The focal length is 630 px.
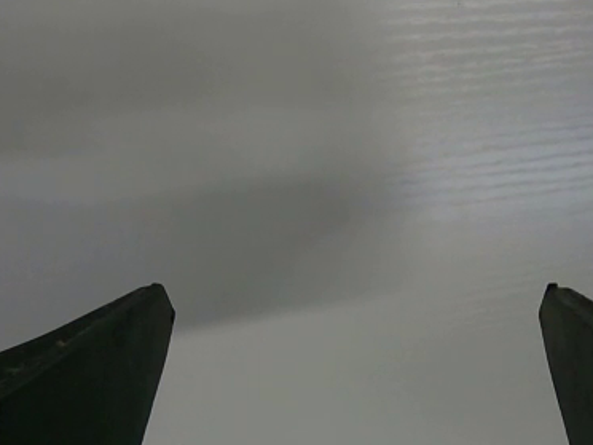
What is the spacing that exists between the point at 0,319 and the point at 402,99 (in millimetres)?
146

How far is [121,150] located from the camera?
190 millimetres

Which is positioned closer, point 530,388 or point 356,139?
point 356,139

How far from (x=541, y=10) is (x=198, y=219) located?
123 mm

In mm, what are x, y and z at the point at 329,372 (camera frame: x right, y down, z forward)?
(13, 56, 236)

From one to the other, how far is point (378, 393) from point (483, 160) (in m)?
0.10

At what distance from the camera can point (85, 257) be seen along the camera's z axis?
0.20 meters

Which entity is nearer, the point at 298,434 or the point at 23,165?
the point at 23,165

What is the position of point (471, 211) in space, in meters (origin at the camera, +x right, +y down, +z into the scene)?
(0.060, -0.004, 0.208)

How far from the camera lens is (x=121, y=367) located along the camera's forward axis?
0.425 ft

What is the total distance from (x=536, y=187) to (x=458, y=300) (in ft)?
0.17

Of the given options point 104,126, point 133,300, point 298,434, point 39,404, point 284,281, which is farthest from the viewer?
point 298,434

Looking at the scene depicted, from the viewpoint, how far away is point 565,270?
0.22 metres

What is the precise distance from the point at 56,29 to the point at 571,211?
171mm

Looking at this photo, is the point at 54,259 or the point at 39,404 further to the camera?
the point at 54,259

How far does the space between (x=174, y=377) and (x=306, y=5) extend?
0.14m

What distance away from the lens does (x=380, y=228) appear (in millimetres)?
208

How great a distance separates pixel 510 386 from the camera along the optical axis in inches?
9.76

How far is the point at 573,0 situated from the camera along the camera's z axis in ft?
0.58

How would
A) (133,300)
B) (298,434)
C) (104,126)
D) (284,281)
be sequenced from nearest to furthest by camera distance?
1. (133,300)
2. (104,126)
3. (284,281)
4. (298,434)

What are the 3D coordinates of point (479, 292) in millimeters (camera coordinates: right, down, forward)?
(67, 26, 224)

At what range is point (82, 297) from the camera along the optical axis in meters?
0.21

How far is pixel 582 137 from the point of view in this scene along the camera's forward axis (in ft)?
0.65
